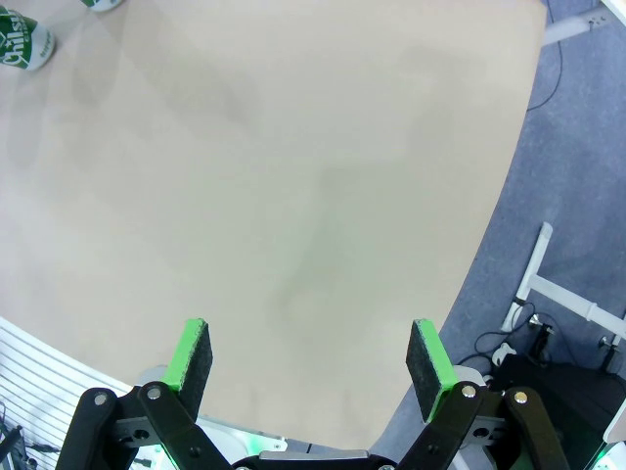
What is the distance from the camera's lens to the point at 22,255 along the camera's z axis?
0.298 meters

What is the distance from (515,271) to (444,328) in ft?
1.276

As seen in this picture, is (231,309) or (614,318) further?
(614,318)

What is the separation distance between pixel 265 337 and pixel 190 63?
27.2 centimetres

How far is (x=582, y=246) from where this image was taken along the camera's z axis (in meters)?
1.335

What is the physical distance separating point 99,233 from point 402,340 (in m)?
0.329

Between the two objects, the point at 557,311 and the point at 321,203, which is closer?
the point at 321,203

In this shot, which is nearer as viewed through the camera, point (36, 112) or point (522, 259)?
point (36, 112)

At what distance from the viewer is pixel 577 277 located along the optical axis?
1.366 meters

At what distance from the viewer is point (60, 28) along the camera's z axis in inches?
10.07

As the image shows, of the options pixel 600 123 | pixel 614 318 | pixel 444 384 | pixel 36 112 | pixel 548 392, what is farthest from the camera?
pixel 600 123

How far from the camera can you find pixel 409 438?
4.739 feet

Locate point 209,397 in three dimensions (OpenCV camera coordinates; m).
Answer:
(-0.113, 0.169, 0.351)

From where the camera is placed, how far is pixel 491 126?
1.063 feet

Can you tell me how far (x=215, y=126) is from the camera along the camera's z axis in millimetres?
299

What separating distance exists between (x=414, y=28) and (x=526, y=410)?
338 millimetres

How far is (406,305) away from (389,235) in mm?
76

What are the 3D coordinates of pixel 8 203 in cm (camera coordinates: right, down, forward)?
(-33.5, -4.2, 28.5)

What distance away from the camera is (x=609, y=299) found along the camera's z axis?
1432mm

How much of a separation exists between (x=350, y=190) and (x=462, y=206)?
11.7 cm

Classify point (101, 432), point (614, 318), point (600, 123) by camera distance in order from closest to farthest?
point (101, 432), point (614, 318), point (600, 123)

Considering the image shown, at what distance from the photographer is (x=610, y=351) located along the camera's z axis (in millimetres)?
1430

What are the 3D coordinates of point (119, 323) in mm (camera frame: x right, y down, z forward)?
(-201, 85, 325)
